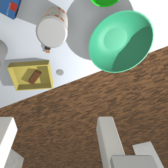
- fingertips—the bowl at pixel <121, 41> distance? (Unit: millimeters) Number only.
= 391
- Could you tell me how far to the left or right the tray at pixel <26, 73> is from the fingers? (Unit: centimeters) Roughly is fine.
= left 14
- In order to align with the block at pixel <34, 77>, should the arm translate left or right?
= left
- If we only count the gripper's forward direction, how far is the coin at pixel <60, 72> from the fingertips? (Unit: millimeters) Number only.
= 356
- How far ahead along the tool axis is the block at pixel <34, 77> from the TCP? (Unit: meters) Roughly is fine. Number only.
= 0.34
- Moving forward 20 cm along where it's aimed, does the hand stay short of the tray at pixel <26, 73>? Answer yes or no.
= yes
